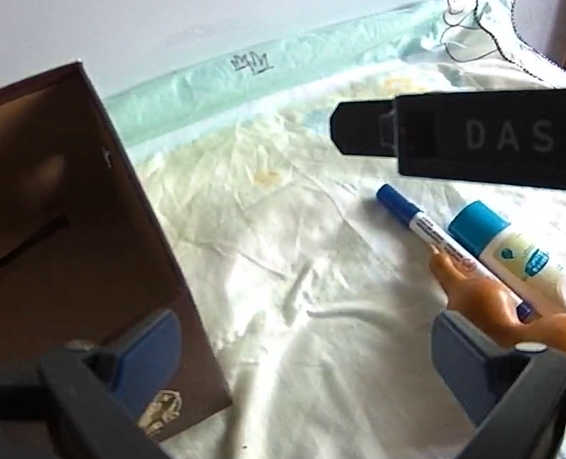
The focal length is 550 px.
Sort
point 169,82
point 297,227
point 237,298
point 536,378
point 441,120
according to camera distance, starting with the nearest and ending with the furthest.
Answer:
point 536,378, point 441,120, point 237,298, point 297,227, point 169,82

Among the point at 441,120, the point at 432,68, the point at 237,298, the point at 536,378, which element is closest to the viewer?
the point at 536,378

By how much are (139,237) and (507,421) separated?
31.8 centimetres

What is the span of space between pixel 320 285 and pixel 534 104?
25.9 cm

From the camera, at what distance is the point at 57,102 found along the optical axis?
0.33 m

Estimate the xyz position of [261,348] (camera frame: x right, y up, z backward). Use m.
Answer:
(-0.012, -0.068, -0.306)

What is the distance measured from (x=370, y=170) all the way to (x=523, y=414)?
0.33m

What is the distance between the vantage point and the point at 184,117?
1.359 ft

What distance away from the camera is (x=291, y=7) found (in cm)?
43.4

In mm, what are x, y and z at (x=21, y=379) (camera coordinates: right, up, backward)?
(-48, -28, -90)

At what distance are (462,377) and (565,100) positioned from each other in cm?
6.4

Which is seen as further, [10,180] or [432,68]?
[432,68]

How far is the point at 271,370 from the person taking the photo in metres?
0.30

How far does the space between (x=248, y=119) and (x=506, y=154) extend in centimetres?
36.8

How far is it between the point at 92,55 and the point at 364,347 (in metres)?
0.28

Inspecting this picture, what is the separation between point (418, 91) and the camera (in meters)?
0.47

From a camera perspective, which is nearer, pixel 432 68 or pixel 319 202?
pixel 319 202

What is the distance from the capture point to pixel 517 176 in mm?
94

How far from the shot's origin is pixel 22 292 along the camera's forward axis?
333 mm

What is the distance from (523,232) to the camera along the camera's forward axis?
359 millimetres

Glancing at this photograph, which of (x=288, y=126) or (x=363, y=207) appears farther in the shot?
(x=288, y=126)

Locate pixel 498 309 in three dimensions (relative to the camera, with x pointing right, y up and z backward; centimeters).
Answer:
(11.8, -4.6, -28.3)

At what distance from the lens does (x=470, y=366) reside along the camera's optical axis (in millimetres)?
108
